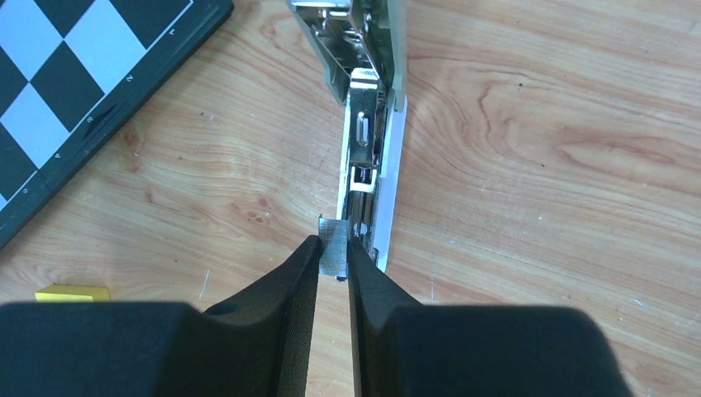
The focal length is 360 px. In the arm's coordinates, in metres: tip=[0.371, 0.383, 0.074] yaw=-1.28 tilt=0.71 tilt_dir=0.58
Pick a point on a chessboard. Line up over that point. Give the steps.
Chessboard: pixel (93, 51)
Where the gripper would land: (333, 243)
Error right in the image: about -0.138 m
Error up in the image: about 0.087 m
Image right, in the arm's axes = (cos(yaw), sin(yaw)) = (cos(-1.28), sin(-1.28)) = (0.287, -0.958)
Image up, in the arm's axes = (-sin(yaw), cos(yaw)) = (0.958, 0.287)
Move = error right * image right + error up * image up = -0.138 * (0.287, -0.958) + 0.087 * (0.958, 0.287) = (0.044, 0.157) m
Target = tip + move = (0.371, 0.383) + (0.044, 0.157) = (0.415, 0.540) m
Length of the move = sqrt(0.044^2 + 0.157^2) = 0.163 m
Lined up before the move (within 0.02 m)? 0.163 >= 0.02, so no
